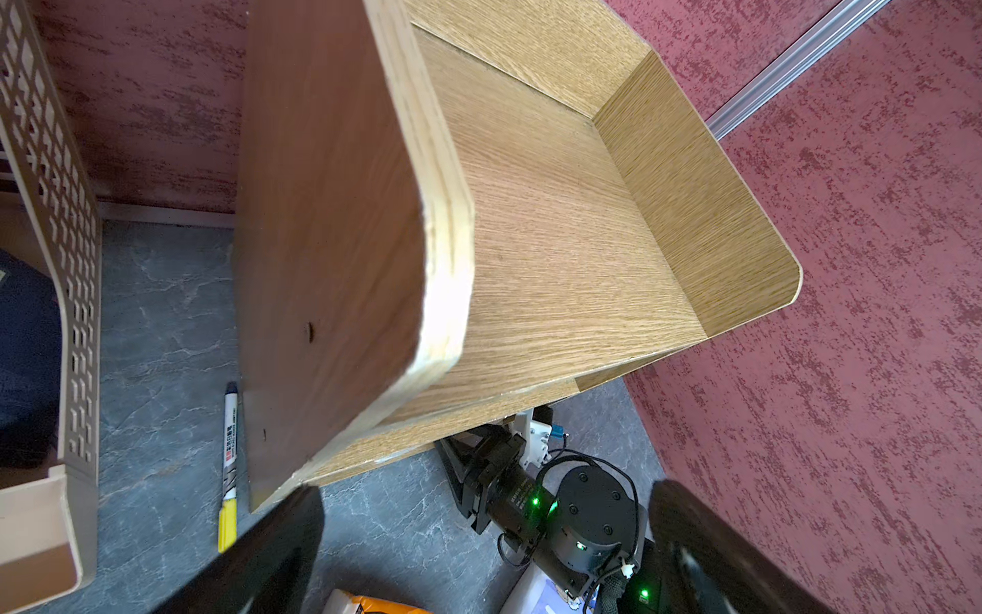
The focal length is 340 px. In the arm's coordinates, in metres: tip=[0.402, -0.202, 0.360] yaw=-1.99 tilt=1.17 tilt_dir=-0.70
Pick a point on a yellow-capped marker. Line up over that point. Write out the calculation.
Yellow-capped marker: pixel (228, 456)
Where the gripper would land: (289, 548)
Error right in the image ~ -0.075 m
Error up in the image ~ 0.067 m
Image right, in the arm's axes = (cos(yaw), sin(yaw)) = (cos(-1.99), sin(-1.99)) = (-0.407, -0.913)
Image up, in the arm's axes = (-sin(yaw), cos(yaw)) = (0.913, -0.407)
Move = error right * image right + error up * image up = -0.075 * (-0.407, -0.913) + 0.067 * (0.913, -0.407) = (0.092, 0.041) m
Goal = tip + move = (0.402, -0.202) + (0.092, 0.041) = (0.494, -0.161) m
Length of the move = sqrt(0.092**2 + 0.041**2) = 0.101 m
Lined up to begin with (within 0.02 m)? 0.101 >= 0.02, so no
